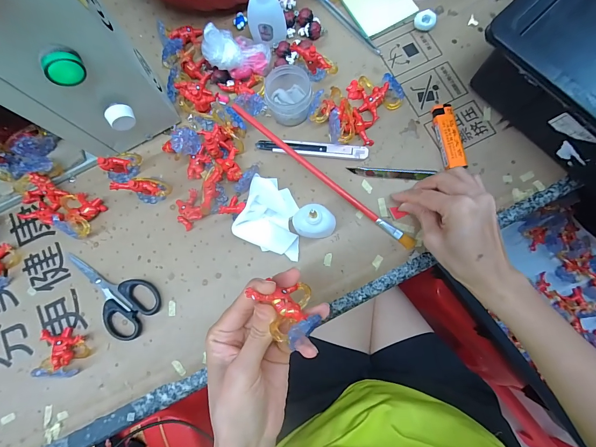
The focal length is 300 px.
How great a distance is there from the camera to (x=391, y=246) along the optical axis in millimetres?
342

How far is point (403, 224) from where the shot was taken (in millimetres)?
345

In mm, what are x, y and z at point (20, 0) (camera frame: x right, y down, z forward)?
(-192, -154, 208)

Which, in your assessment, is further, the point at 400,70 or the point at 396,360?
the point at 396,360

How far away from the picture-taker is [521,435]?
96.6 cm

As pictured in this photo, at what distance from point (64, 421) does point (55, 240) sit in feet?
0.67

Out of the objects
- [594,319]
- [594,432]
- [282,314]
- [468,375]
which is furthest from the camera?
[594,319]

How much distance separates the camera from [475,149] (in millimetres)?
362

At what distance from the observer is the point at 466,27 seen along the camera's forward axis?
1.287 feet

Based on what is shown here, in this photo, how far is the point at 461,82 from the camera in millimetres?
377

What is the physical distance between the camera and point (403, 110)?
0.37 meters

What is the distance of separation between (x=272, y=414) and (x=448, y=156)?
1.045 ft

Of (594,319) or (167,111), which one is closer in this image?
(167,111)

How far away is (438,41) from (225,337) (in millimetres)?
431

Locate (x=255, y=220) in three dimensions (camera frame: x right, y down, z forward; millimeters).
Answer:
(-46, -3, 326)

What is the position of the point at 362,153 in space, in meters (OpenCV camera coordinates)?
(0.075, -0.082, 0.355)

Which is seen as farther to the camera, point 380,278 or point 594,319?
point 594,319

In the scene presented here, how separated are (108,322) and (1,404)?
0.15m

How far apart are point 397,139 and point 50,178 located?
0.42 metres

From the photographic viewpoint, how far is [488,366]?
0.62m

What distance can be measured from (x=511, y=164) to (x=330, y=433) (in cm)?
38.8

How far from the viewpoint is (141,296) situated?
34.4 centimetres

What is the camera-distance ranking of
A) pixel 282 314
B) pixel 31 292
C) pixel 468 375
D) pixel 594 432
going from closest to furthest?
1. pixel 282 314
2. pixel 594 432
3. pixel 31 292
4. pixel 468 375
